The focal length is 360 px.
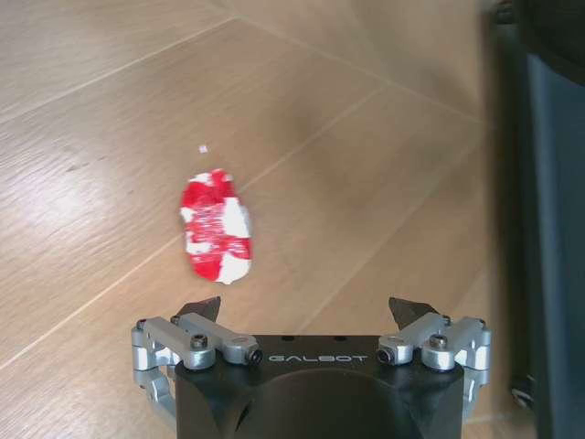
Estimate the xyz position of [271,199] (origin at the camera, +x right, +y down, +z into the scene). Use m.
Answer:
(-0.017, -0.022, 0.355)

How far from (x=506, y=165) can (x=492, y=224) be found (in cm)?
10.4

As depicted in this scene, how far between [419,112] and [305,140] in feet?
0.592

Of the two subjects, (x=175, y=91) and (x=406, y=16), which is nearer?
(x=175, y=91)

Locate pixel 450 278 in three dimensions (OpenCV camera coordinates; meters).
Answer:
(0.205, 0.071, 0.450)

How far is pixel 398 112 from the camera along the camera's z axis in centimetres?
44.6

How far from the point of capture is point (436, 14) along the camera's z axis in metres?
0.501

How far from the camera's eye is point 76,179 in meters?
0.281

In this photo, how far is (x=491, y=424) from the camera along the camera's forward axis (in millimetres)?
453

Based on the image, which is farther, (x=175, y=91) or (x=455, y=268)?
(x=455, y=268)

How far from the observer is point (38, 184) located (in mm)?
270

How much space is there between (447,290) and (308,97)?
11.36 inches

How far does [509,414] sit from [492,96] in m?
0.452

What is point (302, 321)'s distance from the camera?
1.165 feet

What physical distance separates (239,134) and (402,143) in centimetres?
21.2

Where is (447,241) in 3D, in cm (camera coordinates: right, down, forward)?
(20.3, 2.5, 45.5)

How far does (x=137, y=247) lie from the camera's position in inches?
11.66

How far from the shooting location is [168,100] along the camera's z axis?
0.321 meters

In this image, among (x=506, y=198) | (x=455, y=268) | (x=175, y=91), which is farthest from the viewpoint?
(x=506, y=198)

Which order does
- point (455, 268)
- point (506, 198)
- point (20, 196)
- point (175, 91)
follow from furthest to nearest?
point (506, 198) > point (455, 268) > point (175, 91) > point (20, 196)

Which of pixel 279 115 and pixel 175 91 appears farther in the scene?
pixel 279 115

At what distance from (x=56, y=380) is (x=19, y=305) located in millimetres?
61

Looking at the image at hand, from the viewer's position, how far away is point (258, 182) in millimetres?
351
